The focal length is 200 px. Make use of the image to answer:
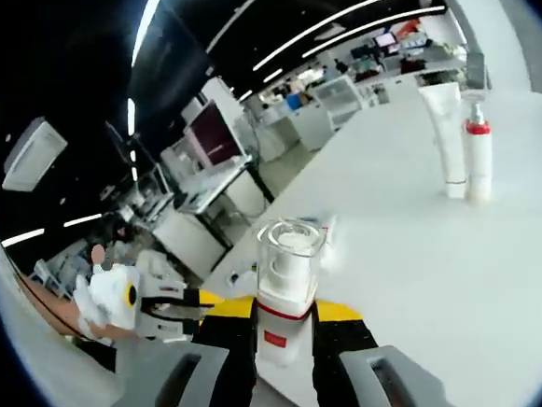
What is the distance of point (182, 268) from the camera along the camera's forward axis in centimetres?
188.6

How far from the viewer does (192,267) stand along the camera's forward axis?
1.677m

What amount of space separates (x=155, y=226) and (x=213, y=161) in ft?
3.791

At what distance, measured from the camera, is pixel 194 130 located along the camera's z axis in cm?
72.8

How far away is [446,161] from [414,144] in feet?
0.860

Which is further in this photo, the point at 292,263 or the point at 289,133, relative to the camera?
the point at 289,133

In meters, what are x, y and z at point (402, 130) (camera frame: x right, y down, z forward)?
(0.420, -0.243, 0.506)

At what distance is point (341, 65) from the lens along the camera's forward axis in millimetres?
3877

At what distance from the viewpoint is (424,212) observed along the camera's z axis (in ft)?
0.817

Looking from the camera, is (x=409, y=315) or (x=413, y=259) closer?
(x=409, y=315)

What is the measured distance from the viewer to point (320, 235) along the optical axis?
91mm

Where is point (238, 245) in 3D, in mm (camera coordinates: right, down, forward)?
(-87, 109, 509)

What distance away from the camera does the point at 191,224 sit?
1.657m

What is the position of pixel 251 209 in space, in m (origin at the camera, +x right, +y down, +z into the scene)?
(-0.205, 0.064, 2.074)

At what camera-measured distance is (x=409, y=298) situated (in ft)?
0.563

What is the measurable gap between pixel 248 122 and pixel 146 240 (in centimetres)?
279.7

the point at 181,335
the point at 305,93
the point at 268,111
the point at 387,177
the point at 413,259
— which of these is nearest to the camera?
the point at 181,335

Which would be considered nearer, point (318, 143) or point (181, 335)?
point (181, 335)

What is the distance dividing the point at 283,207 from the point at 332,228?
0.733 ft

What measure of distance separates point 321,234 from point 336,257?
0.231 meters

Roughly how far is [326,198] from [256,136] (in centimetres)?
328.1

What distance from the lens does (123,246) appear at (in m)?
1.737

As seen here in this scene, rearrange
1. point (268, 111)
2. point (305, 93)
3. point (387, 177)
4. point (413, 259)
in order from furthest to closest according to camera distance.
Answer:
1. point (268, 111)
2. point (305, 93)
3. point (387, 177)
4. point (413, 259)
